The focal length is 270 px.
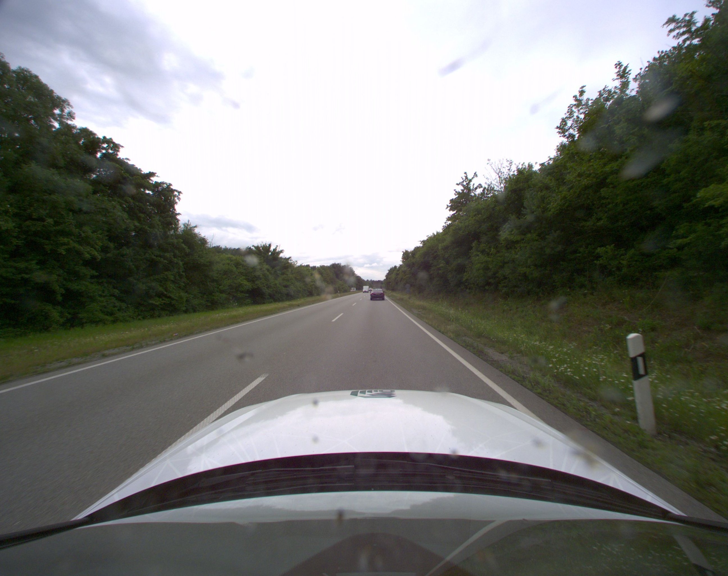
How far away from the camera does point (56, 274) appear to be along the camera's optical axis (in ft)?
43.6

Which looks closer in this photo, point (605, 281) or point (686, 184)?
point (686, 184)

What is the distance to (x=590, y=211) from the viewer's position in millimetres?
10317

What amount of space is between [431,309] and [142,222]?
72.2 feet

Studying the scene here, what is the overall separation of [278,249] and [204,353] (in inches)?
2085

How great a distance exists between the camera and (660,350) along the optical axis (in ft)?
18.5

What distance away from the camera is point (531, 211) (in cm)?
1155

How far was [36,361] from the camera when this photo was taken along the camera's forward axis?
6331mm

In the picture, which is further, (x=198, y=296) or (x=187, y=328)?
(x=198, y=296)

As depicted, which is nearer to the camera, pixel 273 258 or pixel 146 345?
pixel 146 345

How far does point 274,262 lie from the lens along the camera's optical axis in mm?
53938

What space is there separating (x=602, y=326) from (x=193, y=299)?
95.4ft

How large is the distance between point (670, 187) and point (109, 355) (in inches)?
557

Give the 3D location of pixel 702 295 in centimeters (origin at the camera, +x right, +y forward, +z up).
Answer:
(812, 664, -23)

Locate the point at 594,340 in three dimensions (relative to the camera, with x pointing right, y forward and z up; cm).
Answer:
(577, 697, -137)

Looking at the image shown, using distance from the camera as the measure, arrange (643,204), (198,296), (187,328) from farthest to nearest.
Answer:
(198,296), (187,328), (643,204)

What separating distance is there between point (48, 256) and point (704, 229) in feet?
79.9

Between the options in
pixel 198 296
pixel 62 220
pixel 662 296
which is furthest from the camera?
pixel 198 296

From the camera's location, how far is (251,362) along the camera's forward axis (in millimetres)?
5714

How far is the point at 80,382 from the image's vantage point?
4.58 metres

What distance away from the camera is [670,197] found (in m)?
6.59

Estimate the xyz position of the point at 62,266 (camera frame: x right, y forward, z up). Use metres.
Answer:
(-15.71, 13.98, 1.01)

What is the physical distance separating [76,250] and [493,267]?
21.9m
